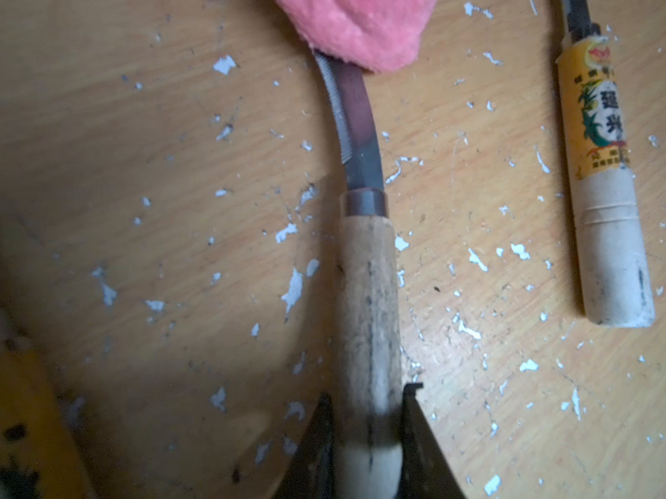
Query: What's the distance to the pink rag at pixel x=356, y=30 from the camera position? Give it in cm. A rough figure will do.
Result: 10 centimeters
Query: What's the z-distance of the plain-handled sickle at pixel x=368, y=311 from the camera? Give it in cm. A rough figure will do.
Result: 8 centimeters
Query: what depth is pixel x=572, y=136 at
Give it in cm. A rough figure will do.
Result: 13 centimeters
